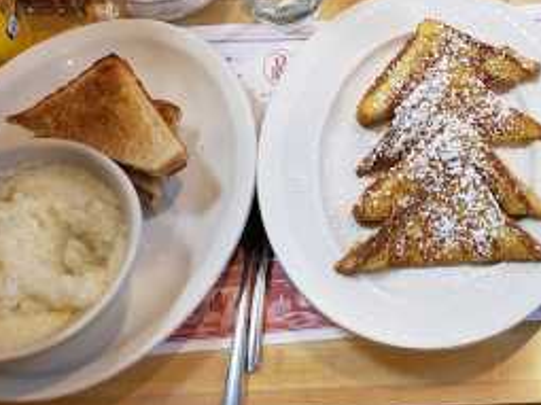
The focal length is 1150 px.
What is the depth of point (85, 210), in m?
0.784
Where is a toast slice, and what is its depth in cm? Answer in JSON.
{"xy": [444, 236], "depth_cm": 82.0}
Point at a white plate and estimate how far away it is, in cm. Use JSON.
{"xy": [340, 141], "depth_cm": 89.0}
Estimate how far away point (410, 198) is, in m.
0.844
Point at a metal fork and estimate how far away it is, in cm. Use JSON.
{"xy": [242, 321], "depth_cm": 80.5}
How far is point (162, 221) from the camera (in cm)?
85.0
